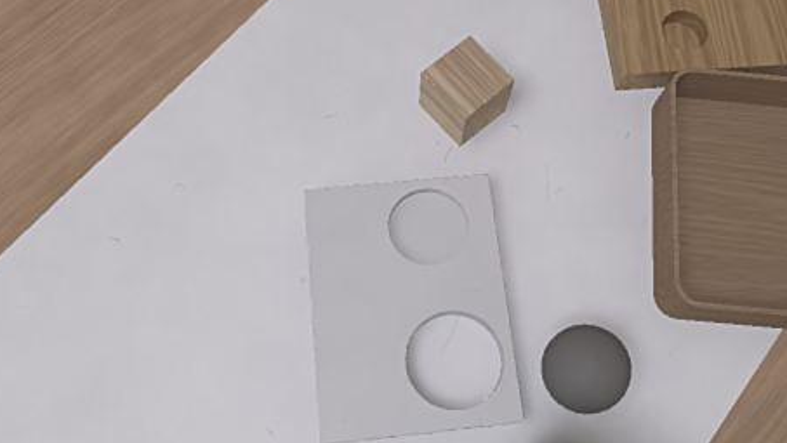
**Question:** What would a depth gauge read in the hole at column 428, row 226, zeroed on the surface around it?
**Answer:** Around 0.6cm.

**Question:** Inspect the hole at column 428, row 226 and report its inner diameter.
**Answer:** Around 4.2cm.

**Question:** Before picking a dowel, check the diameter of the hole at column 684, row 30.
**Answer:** Around 2.7cm.

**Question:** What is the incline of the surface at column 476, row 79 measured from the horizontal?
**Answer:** Around 0°.

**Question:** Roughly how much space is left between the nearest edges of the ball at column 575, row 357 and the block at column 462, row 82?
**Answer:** Around 11.6cm.

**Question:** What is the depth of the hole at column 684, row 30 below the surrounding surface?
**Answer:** Around 1.2cm.

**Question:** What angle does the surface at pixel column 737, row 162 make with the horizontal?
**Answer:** Around 0°.

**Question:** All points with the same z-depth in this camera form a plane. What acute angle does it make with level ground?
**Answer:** Around 19°.

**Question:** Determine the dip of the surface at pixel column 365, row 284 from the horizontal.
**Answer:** Around 0°.

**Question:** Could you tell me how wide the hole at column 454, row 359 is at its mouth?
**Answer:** Around 4.9cm.

